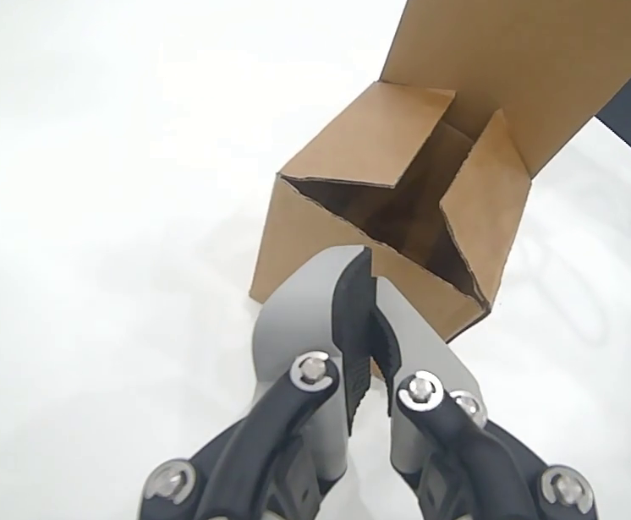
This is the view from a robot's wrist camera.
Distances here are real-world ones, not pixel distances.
The vector from the point at x=137, y=491 to the point at x=56, y=356 has a length of 6.1 cm.
The estimated depth of the point at x=100, y=7 from the camera is 29.5 cm.
Measured from the camera, the point at x=137, y=491 is 14.2 cm away.
